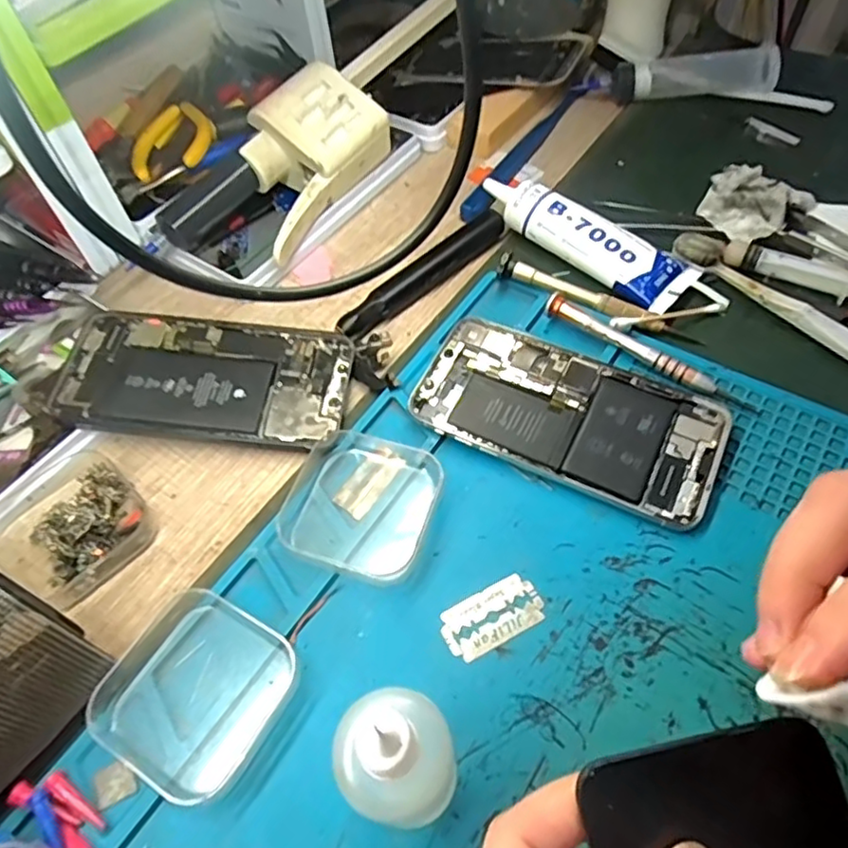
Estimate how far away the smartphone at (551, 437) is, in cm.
30.4
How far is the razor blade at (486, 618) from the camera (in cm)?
25.7
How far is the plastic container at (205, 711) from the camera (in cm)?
24.1
